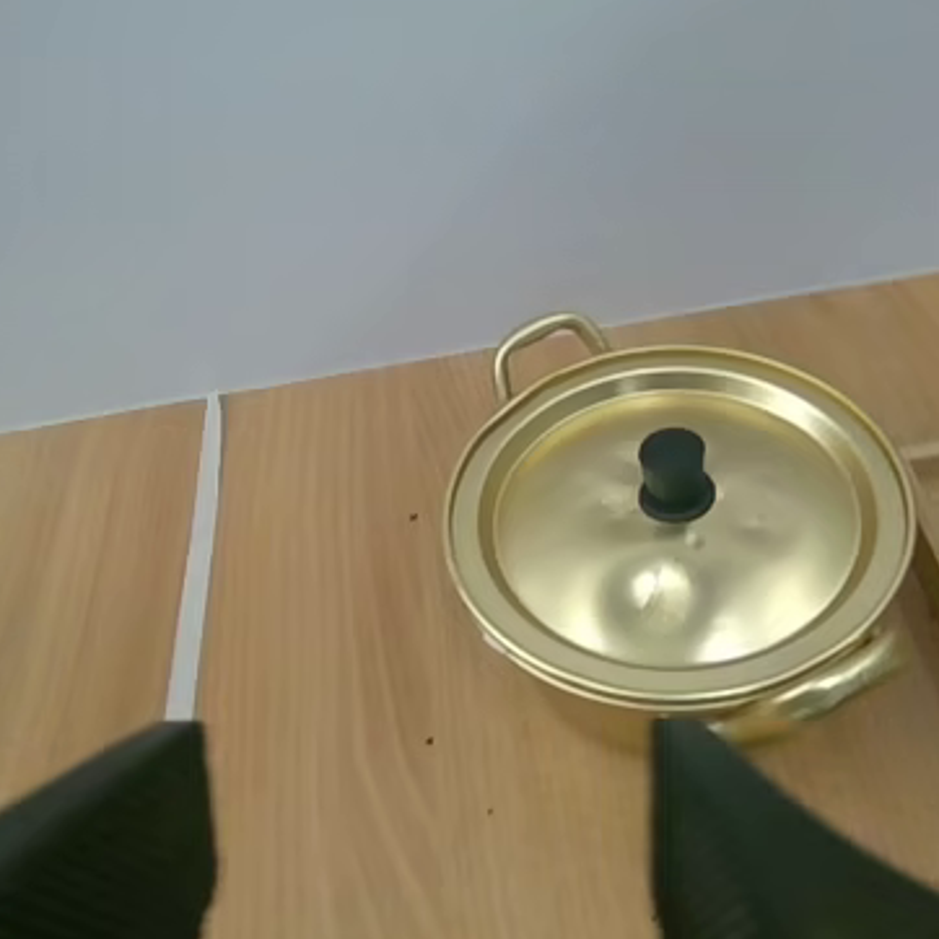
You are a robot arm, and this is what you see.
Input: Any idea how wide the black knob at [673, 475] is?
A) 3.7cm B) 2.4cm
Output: B
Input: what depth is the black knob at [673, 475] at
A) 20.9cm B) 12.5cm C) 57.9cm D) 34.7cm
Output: D
